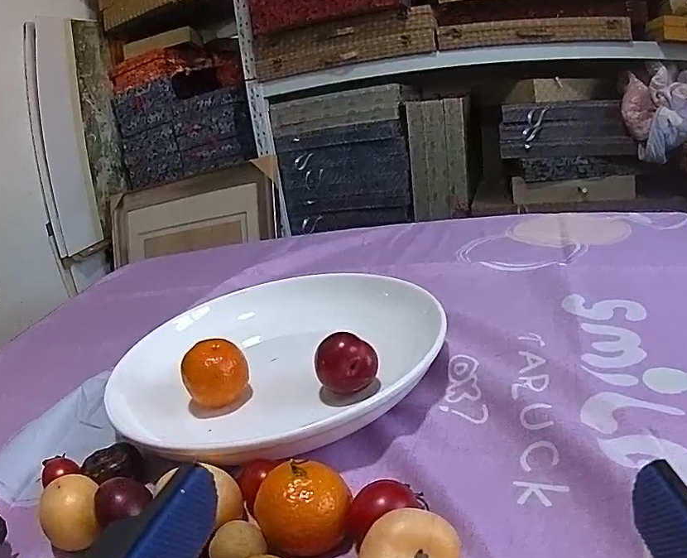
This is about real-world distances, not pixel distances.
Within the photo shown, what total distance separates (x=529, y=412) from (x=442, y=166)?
1237mm

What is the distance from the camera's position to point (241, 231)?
1.526 m

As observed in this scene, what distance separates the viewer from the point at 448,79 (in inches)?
56.25

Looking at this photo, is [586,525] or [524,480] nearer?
[586,525]

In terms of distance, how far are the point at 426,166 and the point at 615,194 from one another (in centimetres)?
54.5

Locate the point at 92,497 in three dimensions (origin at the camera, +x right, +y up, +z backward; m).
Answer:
(-0.146, -0.117, -0.243)

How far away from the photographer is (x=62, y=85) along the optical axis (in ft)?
4.879

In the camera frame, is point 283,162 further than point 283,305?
Yes

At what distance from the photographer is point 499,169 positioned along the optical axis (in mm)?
1464

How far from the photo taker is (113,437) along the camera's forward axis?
34.9 cm

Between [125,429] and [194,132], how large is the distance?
5.052 ft

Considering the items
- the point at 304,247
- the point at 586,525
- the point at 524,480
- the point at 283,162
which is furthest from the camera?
the point at 283,162

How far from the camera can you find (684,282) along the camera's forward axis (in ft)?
1.332

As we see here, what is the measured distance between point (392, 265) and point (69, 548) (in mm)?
434

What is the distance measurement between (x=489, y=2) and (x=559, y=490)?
1.345 m

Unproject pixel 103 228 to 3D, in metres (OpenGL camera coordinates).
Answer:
(-0.884, 0.195, -1.711)

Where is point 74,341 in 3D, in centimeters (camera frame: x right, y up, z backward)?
(-34.0, -6.9, -57.1)

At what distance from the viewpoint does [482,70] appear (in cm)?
138.8

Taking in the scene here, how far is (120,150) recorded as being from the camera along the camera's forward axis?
5.797 feet

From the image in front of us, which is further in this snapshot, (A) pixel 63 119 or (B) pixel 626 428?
(A) pixel 63 119

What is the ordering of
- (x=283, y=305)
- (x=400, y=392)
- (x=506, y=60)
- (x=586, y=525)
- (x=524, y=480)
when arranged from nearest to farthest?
(x=586, y=525) → (x=524, y=480) → (x=400, y=392) → (x=283, y=305) → (x=506, y=60)

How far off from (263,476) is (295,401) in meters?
0.093

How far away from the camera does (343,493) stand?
217 millimetres
